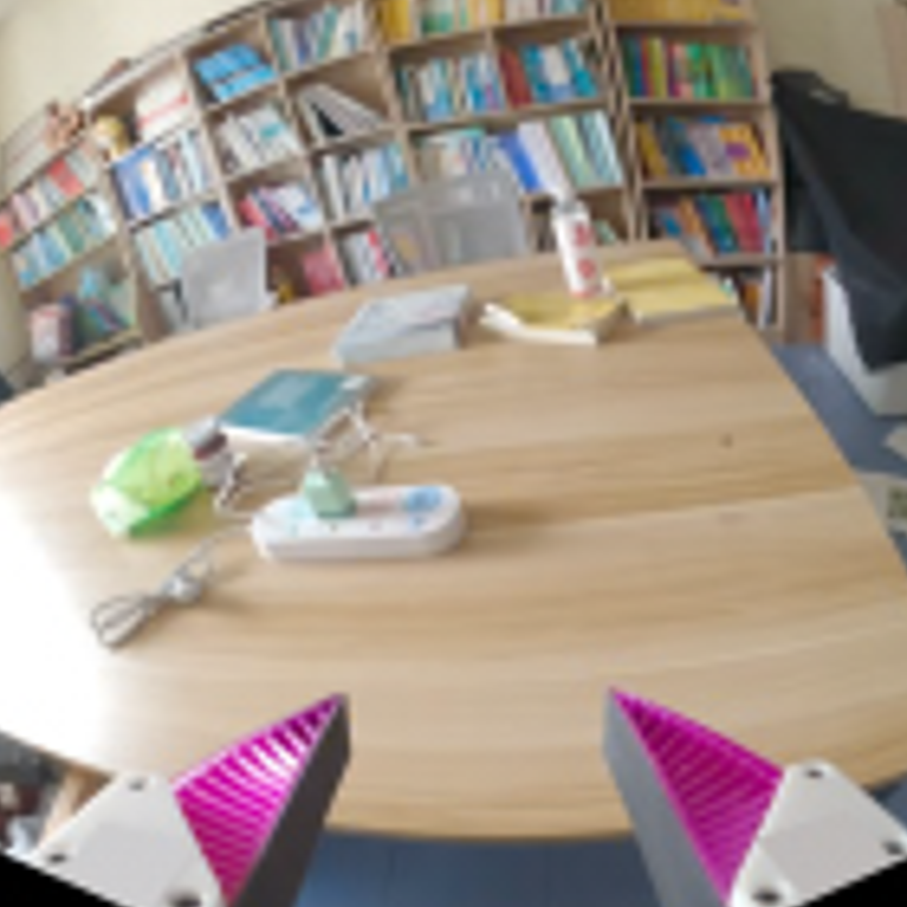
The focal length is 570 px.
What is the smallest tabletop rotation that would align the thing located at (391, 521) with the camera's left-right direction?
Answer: 7 deg
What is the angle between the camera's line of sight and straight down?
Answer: 57 deg
